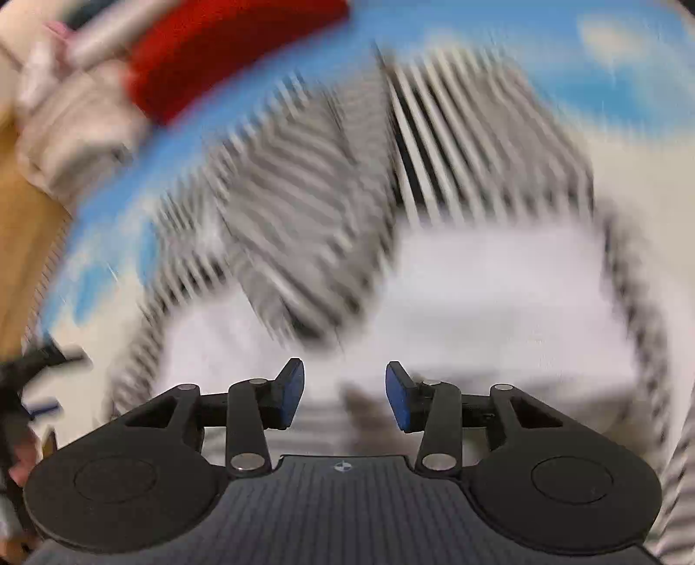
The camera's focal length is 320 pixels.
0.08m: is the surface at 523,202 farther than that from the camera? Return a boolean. true
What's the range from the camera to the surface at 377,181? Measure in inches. It's 10.3in away.
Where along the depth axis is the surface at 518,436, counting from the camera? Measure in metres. I'd say 0.060m.
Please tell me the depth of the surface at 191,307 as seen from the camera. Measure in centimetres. That's 31.6cm.
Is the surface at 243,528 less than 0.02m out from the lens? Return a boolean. false
